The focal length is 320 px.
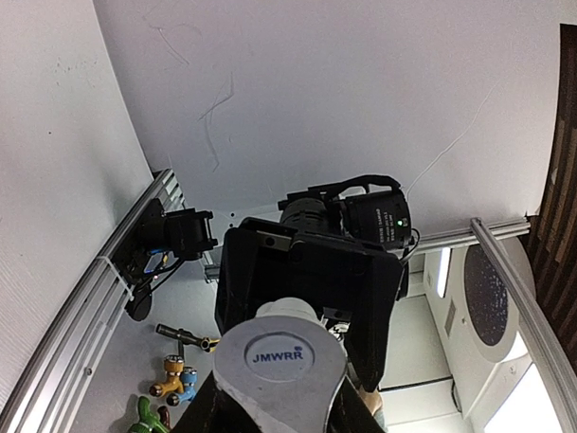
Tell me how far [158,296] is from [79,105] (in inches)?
15.57

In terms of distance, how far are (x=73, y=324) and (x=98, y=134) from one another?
1.062 ft

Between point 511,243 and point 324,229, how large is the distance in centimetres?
289.0

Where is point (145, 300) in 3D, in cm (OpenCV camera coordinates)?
(-26.6, 15.8, 54.8)

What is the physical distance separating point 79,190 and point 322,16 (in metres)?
0.517

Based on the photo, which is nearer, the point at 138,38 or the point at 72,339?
the point at 72,339

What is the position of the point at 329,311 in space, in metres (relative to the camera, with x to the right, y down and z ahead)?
(0.027, 0.063, 0.208)

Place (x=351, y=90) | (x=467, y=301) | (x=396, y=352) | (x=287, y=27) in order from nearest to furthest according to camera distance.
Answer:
(x=287, y=27)
(x=351, y=90)
(x=467, y=301)
(x=396, y=352)

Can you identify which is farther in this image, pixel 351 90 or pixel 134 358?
pixel 351 90

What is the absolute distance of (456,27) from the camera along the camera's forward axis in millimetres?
495

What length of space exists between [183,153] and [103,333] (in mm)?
417

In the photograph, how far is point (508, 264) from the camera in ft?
1.929

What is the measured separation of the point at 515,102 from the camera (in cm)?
56.1

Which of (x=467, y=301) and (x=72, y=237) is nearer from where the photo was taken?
(x=72, y=237)

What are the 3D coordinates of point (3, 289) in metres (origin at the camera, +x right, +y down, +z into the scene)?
(-0.333, 0.088, 0.268)

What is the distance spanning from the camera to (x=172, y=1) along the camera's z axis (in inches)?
19.41

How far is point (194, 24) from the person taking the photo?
52.2cm

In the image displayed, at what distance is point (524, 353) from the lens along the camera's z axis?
7.612 feet

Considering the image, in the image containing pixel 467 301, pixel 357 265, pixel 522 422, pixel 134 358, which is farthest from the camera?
pixel 467 301

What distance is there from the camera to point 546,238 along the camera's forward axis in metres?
1.966

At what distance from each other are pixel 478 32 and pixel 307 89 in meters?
0.376

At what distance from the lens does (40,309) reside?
12.61 inches

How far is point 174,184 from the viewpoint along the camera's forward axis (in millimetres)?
711
